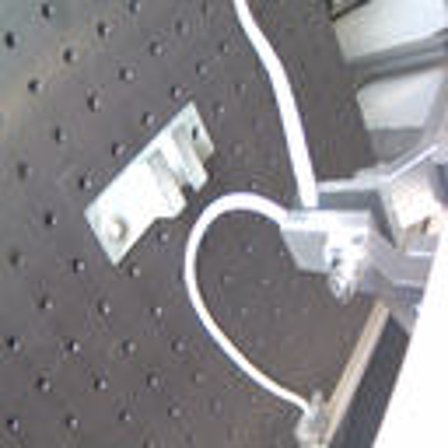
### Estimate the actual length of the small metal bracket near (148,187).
0.089 meters

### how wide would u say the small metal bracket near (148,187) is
0.037 meters

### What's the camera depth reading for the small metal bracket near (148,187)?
0.209 meters

